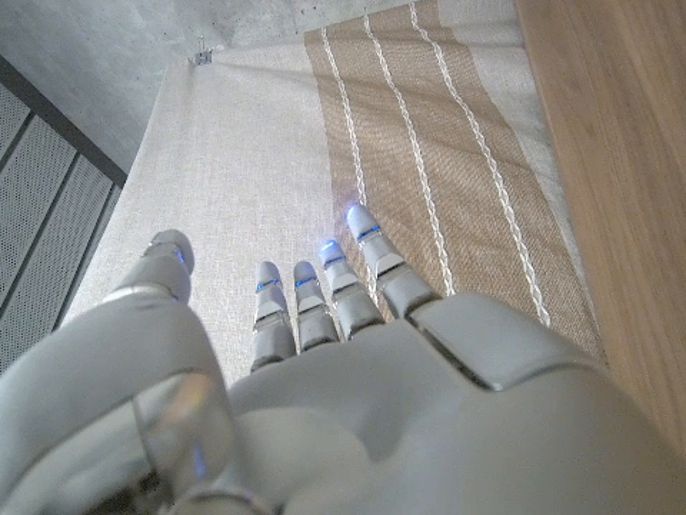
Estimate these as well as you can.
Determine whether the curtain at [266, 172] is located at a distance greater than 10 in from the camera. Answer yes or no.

Yes.

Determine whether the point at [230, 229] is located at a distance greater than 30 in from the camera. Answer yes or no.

No.

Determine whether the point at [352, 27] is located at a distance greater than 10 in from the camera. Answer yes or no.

Yes.

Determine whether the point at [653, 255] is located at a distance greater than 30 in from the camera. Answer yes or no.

No.

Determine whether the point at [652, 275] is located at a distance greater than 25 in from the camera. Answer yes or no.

No.

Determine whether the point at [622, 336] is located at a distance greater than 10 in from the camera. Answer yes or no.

Yes.

